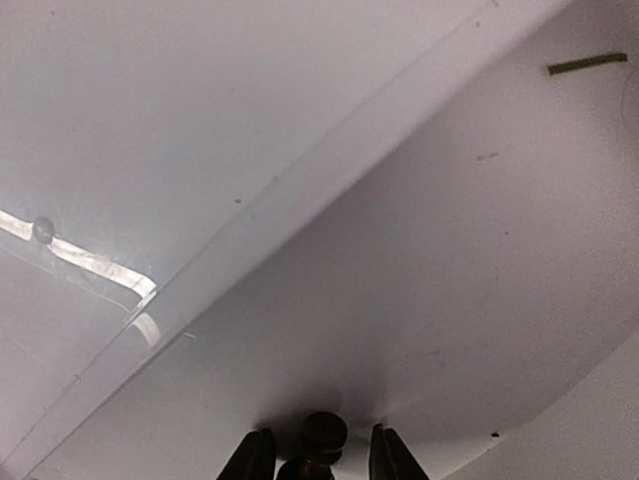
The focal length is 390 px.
depth to the point at [455, 169]: 0.071 metres
the point at [469, 342] vs the point at [498, 9] farther: the point at [469, 342]
spatial distance the point at [469, 342] to the point at [145, 327]: 0.073 metres
distance between the point at [455, 169] and the point at [498, 9]: 0.033 metres
